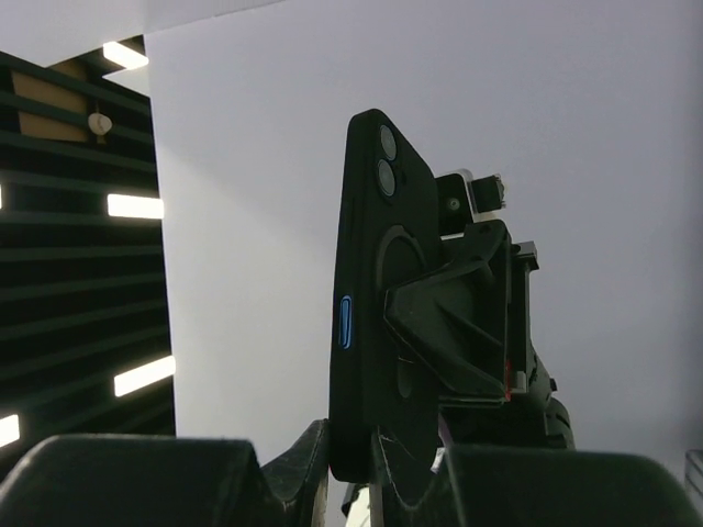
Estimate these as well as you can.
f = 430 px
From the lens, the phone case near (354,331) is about sixteen centimetres away.
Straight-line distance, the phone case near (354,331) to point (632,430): seventy centimetres.
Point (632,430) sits sixty-six centimetres from the camera.
